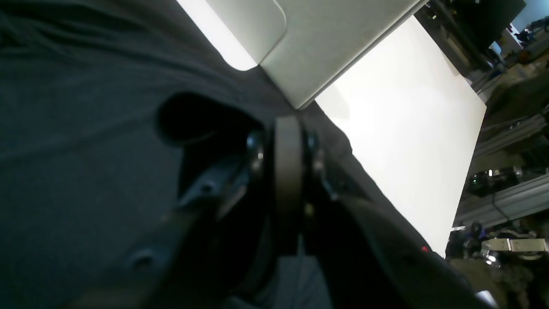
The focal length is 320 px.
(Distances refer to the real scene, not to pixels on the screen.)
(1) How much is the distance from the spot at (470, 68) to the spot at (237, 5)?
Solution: 1202 millimetres
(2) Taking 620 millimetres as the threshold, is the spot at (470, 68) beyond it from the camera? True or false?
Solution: True
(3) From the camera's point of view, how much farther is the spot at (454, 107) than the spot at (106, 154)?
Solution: 698 millimetres
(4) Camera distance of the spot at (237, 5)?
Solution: 521 millimetres
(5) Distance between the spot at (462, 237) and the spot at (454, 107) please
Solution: 434 millimetres
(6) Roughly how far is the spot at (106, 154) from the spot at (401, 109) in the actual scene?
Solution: 693 millimetres
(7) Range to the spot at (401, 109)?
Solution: 808 millimetres
